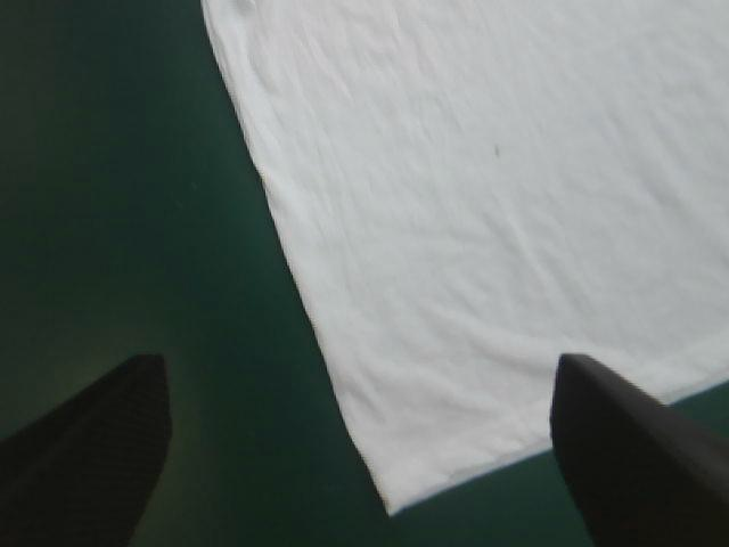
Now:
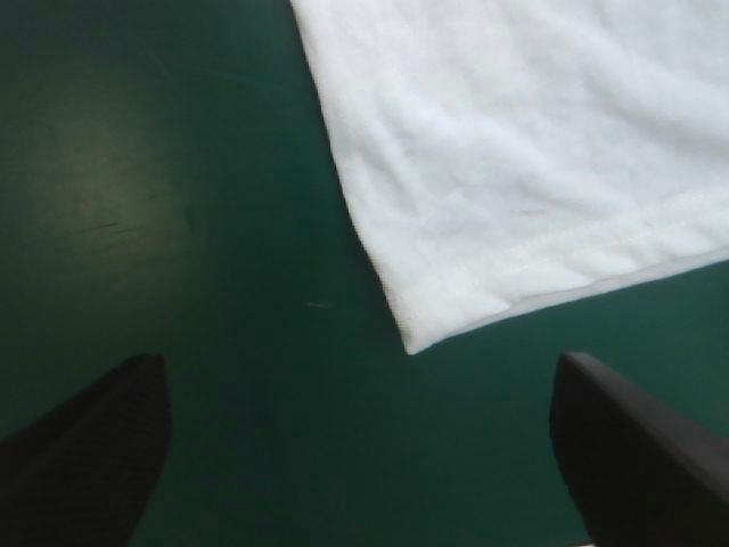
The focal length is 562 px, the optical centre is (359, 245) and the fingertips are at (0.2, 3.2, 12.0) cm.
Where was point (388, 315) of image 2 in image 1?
[374, 489]
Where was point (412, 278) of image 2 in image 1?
[387, 464]
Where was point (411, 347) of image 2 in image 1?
[390, 510]
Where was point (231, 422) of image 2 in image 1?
out of view
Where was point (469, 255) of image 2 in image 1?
[420, 447]
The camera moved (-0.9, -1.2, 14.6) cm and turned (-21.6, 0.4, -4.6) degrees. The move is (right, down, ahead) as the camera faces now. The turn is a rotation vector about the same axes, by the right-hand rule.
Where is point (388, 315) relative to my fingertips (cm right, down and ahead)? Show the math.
Match in image 1: (374, 489)
Lens distortion: small
With the camera's turn undone = (374, 489) rotated by (21.6, -0.4, 4.6) degrees = (359, 264)
Parallax in y = 264 - 315 = -51 px
Pixels from centre = 264 - 245 = 19 px
Depth = (focal length * move down - pixels from centre * move ahead) / parallax = (562 * (-1.2) - 19 * 14.6) / (-51) = (-674.4 - 277.4) / (-51) = -951.8 / (-51) = 18.7 cm
Right of the camera = (x - centre x) * depth / focal length = (388 - 359) * 18.7 / 562 = 1.0 cm
Down from the camera = (y - centre y) * depth / focal length = (315 - 245) * 18.7 / 562 = 2.3 cm
Offset = (right, down, depth) - fingertips = (1.0, 2.3, 18.7) - (0.2, 3.2, 12.0) = (0.8, -0.9, 6.7) cm
Is that point where the fingertips would close? no
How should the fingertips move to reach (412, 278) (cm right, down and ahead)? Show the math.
Match in image 1: (387, 464)
Lens distortion: small
With the camera's turn undone = (387, 464) rotated by (21.6, -0.4, 4.6) degrees = (373, 243)
Parallax in x = 373 - 412 = -39 px
Pixels from centre = 373 - 359 = 14 px
Depth = (focal length * move right - pixels from centre * move ahead) / parallax = (562 * (-0.9) - 14 * 14.6) / (-39) = (-505.8 - 204.4) / (-39) = -710.2 / (-39) = 18.2 cm
Right of the camera = (x - centre x) * depth / focal length = (412 - 359) * 18.2 / 562 = 1.7 cm
Down from the camera = (y - centre y) * depth / focal length = (278 - 245) * 18.2 / 562 = 1.1 cm
Offset = (right, down, depth) - fingertips = (1.7, 1.1, 18.2) - (0.2, 3.2, 12.0) = (1.5, -2.1, 6.2) cm
Is that point where the fingertips would close? no
